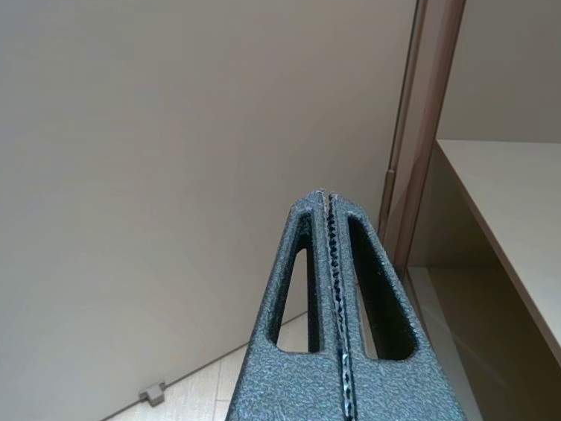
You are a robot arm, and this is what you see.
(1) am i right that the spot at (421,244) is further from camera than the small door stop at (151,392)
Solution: Yes.
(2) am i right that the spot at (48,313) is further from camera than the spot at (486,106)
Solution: No.
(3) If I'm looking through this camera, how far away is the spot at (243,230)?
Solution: Approximately 91.8 cm.
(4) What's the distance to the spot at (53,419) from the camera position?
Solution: Approximately 86.0 cm.
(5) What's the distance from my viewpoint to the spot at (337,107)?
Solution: Approximately 88.8 cm.
